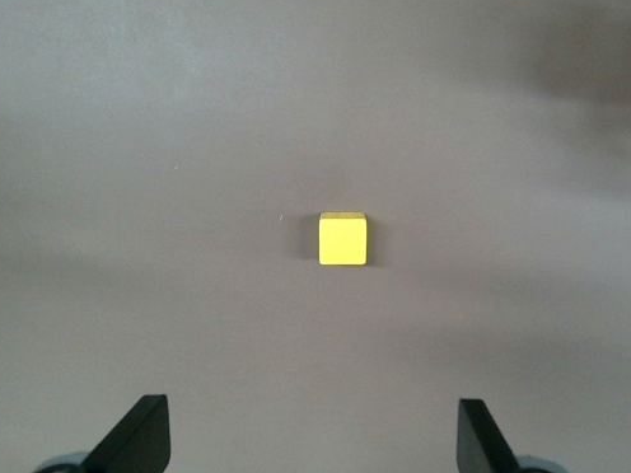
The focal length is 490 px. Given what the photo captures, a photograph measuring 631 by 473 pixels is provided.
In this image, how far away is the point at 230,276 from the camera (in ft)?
1.934

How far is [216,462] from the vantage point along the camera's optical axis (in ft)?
2.098

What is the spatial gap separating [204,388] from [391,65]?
44.3 cm

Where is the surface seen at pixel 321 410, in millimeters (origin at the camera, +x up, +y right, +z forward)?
(-216, 8, 614)

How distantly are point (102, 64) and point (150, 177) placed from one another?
0.433 ft

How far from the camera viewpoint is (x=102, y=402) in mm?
634

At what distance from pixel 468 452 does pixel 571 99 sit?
500 mm

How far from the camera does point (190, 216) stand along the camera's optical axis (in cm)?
57.9

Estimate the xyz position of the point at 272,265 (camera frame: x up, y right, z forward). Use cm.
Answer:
(-3.3, -4.9, 58.3)

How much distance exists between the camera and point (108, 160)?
1.879 feet

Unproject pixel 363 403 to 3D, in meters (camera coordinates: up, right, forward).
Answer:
(-0.207, 0.060, 0.609)

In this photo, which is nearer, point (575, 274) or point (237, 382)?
point (575, 274)

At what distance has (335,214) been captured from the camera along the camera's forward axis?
1.830 feet

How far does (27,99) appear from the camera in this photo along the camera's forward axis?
22.29 inches

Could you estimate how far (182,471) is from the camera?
646 mm

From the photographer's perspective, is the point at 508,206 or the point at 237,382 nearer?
the point at 508,206

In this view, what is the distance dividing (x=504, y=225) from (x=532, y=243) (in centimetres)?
4.0

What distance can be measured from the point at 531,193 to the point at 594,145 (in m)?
0.087

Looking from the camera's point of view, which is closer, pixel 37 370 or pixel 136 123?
pixel 136 123

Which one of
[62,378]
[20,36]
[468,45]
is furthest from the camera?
[62,378]

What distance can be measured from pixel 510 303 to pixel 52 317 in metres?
0.551

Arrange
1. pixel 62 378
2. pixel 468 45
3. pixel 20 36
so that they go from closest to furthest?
1. pixel 468 45
2. pixel 20 36
3. pixel 62 378

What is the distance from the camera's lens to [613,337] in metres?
0.568
